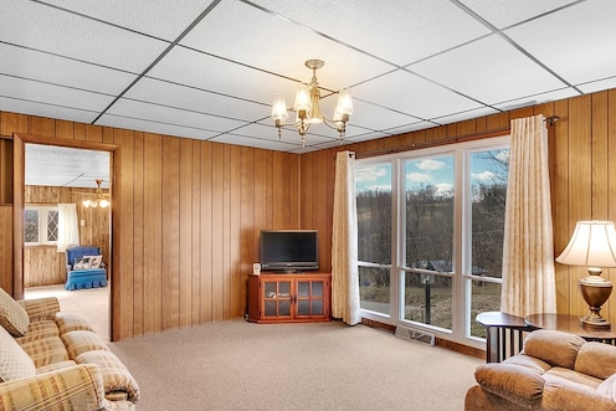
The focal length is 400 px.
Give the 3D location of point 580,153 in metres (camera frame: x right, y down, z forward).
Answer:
(2.25, -0.43, 3.21)

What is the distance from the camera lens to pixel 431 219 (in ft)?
14.9

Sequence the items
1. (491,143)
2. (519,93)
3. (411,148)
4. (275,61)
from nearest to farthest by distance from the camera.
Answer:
(275,61)
(519,93)
(491,143)
(411,148)

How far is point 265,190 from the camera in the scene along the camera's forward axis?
576 cm

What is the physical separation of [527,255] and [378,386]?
5.50ft

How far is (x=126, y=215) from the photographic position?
4539mm

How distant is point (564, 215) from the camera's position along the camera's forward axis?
329 centimetres

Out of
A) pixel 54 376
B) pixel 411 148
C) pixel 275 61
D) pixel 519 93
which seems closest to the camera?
pixel 54 376

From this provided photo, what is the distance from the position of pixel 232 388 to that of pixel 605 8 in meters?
3.39

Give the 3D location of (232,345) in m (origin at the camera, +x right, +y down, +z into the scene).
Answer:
(-0.80, 1.50, 4.20)

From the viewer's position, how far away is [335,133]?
15.1ft

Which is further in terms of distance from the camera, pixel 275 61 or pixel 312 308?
pixel 312 308

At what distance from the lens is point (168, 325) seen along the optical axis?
481 cm

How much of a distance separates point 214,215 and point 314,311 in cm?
184

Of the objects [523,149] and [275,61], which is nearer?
[275,61]

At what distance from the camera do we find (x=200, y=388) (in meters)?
3.15

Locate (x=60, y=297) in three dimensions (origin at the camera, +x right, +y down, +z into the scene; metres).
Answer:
(-4.65, 1.74, 7.55)

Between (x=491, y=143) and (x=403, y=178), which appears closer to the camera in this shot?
(x=491, y=143)

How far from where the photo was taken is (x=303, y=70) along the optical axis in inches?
106

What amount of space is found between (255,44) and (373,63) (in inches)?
30.3

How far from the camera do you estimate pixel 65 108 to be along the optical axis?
3.74 metres

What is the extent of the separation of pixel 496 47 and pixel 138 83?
249 cm

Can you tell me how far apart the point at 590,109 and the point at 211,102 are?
3.13 m
